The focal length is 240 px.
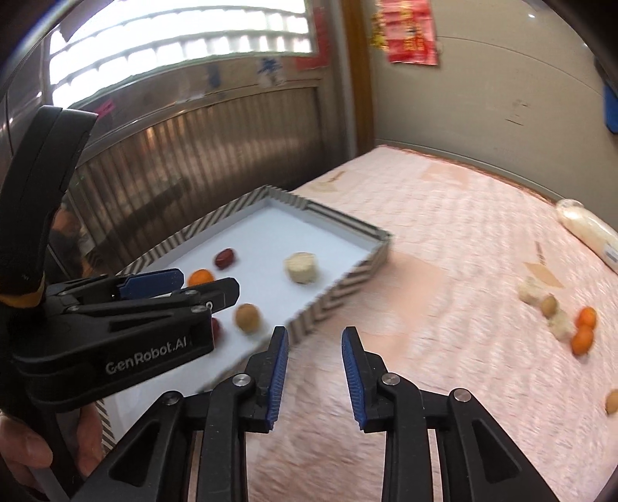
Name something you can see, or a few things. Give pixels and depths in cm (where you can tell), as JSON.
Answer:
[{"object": "brown round fruit", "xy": [247, 317], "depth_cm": 19.2}, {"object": "single brown fruit", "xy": [612, 401]}, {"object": "white wrapped roll", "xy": [591, 231]}]

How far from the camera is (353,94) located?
1.861 ft

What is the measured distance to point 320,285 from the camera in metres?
0.235

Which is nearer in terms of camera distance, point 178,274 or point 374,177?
point 178,274

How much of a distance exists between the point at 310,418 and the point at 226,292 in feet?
0.343

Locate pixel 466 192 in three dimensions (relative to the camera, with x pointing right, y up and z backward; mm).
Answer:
(292, 152, -357)

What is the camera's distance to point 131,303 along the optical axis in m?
0.078

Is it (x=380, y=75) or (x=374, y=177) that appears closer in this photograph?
(x=374, y=177)

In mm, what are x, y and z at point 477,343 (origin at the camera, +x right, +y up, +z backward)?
(146, -61, -164)

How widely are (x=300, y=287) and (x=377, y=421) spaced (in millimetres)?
179

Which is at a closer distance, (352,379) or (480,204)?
(352,379)

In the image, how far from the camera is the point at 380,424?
64 mm

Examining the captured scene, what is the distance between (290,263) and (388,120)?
0.712 m

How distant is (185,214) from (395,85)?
2.355ft

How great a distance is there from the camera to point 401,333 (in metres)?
0.186

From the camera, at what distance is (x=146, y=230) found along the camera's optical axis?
13.81 inches

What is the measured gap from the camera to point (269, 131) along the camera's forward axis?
47.0 centimetres

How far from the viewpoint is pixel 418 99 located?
532mm
